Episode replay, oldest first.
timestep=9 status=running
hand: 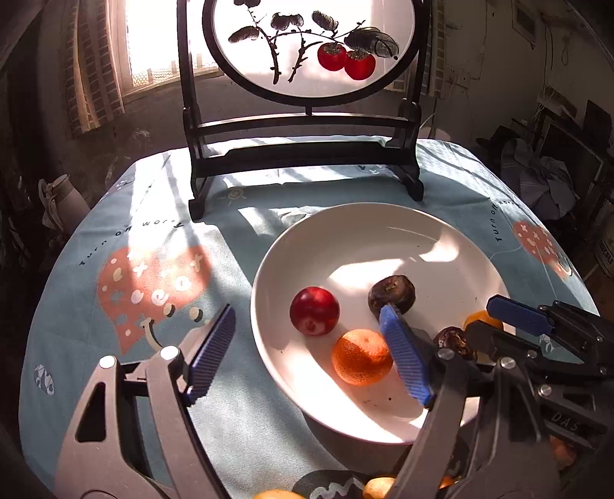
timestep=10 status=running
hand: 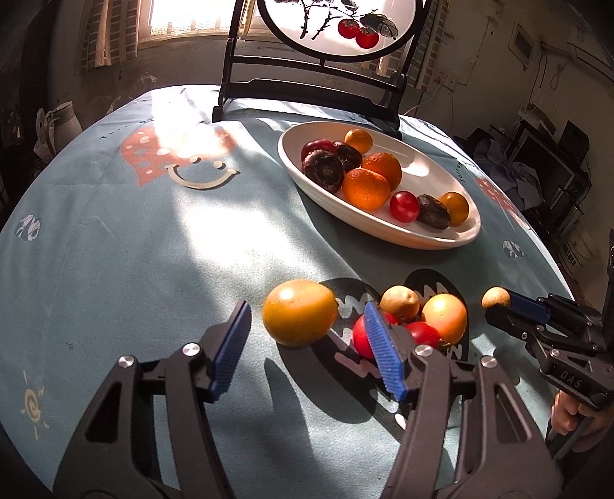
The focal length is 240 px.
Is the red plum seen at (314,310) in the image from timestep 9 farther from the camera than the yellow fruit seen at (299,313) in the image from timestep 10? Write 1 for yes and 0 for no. 1
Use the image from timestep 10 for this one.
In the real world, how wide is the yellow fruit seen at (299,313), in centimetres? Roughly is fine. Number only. 4
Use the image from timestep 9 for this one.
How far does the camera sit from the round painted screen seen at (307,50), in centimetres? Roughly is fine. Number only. 24
